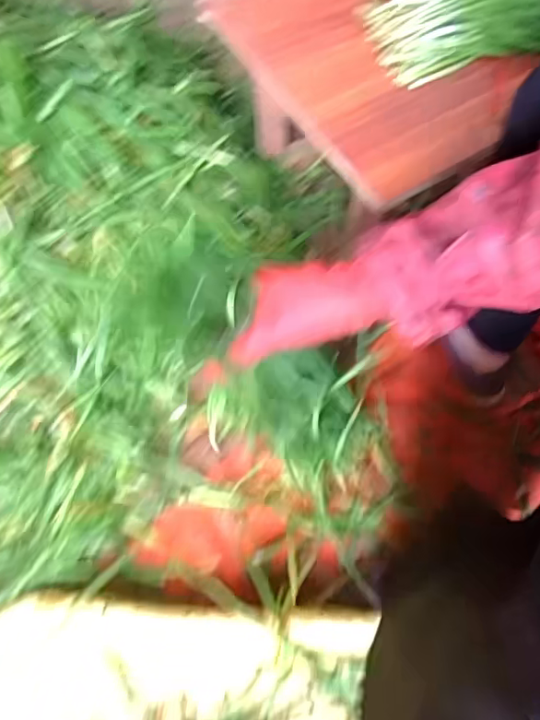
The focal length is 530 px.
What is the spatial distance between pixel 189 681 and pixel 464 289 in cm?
50.0

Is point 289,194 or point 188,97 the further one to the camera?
point 289,194

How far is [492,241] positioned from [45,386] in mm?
552

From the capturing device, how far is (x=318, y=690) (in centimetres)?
60.8

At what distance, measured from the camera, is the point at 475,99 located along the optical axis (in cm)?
54.3

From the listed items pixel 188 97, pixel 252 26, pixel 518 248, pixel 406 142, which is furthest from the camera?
pixel 188 97

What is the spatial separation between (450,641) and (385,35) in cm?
57.4

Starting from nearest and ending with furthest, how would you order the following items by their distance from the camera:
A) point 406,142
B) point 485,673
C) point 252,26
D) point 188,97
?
1. point 485,673
2. point 406,142
3. point 252,26
4. point 188,97

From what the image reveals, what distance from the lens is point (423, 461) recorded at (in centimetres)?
70.2

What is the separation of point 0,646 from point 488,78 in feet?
2.67

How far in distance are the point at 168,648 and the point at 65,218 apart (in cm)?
48.3

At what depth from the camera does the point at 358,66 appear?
1.867 feet

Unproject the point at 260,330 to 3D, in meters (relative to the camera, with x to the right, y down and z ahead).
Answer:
(-0.003, -0.029, 0.394)

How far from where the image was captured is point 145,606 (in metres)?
0.62

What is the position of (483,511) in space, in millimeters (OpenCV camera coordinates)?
(273, 175, 680)

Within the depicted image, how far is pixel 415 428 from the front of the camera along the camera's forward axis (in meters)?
0.71

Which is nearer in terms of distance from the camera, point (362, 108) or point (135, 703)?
point (362, 108)

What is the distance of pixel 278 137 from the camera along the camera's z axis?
0.80m

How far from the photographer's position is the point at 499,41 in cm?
54.3

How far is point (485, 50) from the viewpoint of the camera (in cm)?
54.8

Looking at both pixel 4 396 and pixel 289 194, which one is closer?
pixel 4 396

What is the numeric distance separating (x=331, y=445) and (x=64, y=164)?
452mm

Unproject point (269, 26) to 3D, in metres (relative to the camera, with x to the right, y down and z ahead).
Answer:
(0.002, -0.419, 0.586)
